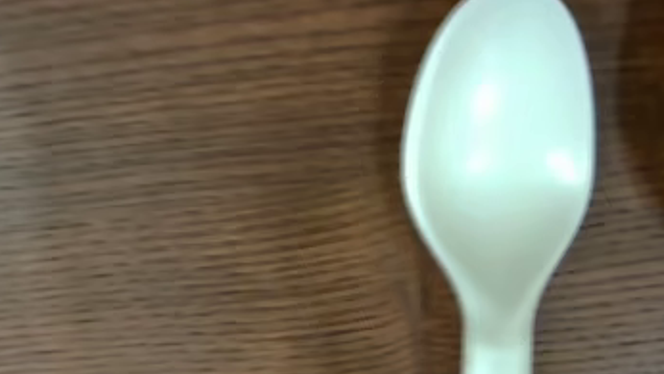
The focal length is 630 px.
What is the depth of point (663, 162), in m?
0.116
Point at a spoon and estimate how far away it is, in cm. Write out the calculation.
Position in the image: (499, 127)
Endpoints: (404, 196), (579, 221)
Span in the image = √((579 − 404)² + (221 − 196)²) = 177 px
Actual span ≈ 3.1 cm
Depth = focal length × actual span ÷ span in the image = 630 × 3.1 ÷ 177 = 11.0 cm
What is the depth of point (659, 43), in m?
0.113
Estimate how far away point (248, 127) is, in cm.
12.1
